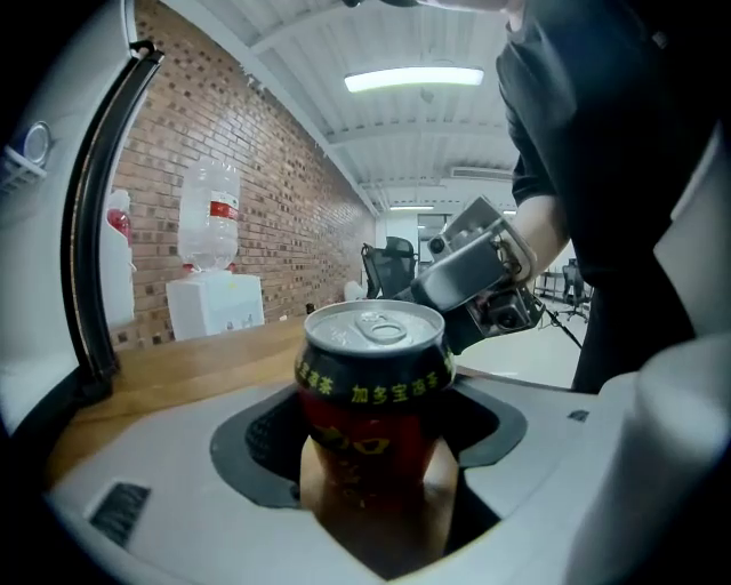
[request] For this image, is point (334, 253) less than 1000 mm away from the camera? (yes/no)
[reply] no
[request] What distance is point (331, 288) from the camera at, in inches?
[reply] about 100.6 in
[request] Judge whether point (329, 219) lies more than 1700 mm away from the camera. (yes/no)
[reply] yes
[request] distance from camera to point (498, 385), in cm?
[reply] about 6.8 cm
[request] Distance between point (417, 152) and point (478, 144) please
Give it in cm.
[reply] about 107.9 cm
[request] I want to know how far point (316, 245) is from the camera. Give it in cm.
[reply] about 208.5 cm
